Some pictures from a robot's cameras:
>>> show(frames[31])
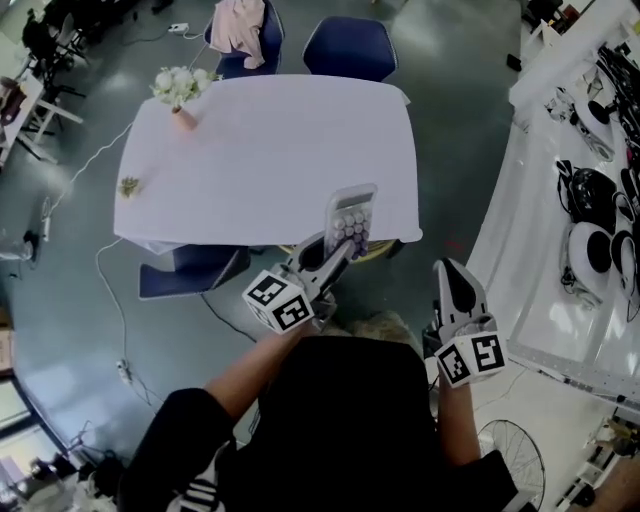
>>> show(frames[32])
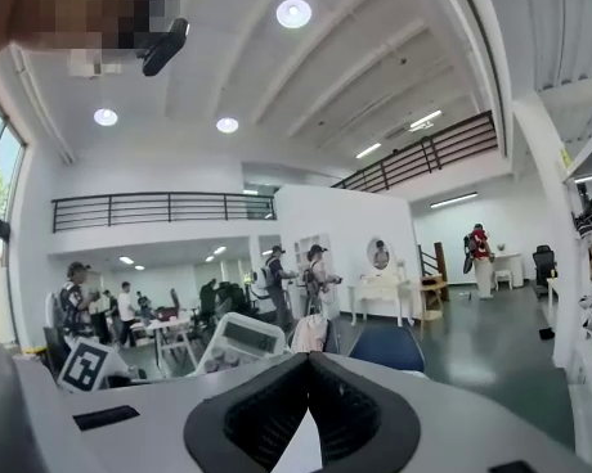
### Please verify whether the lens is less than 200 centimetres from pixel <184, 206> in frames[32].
No

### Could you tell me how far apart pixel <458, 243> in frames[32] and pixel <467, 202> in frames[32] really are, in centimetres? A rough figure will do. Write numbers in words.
One hundred two centimetres

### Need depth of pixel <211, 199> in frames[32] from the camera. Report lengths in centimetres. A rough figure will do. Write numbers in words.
Five hundred two centimetres

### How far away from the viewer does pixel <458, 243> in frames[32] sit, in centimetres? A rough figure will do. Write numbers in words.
Three hundred eighty-seven centimetres

